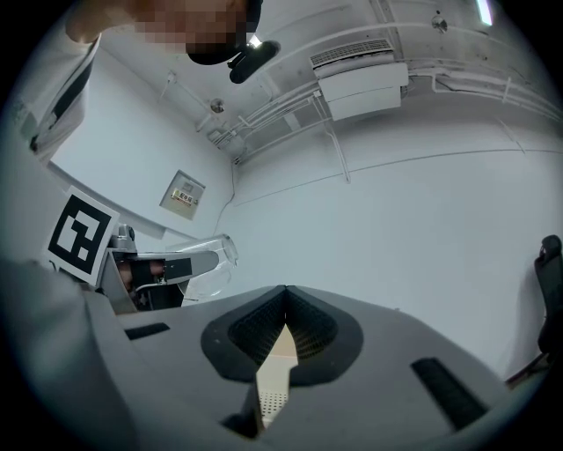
- Quick one: how much further out is pixel [303, 133] than pixel [354, 215], in m?
= 0.81
- Tell me the distance between the camera and pixel [290, 276]. (in m)
= 1.10
- How far away does pixel [403, 199] sit from the point where this was shot, in m?
= 0.83
- What's the camera depth reading for pixel [219, 156], in m?
= 2.04
- Find the real distance, not the image one, between pixel [354, 215] and pixel [303, 133]. (in m)
= 1.57
- I'm checking: pixel [244, 208] further than 1.1 m from the camera? True or false?
= True.
- How far from the camera would you say pixel [195, 170] is, in m?
= 1.68
